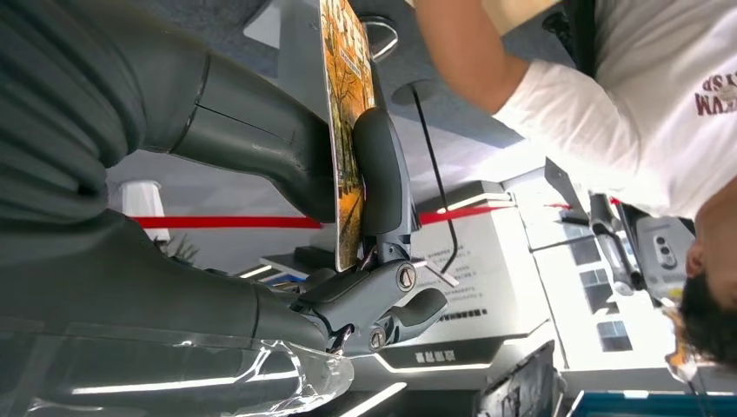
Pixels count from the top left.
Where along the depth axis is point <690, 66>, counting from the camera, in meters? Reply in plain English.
The range from the camera to point <690, 66> is 0.607 meters.
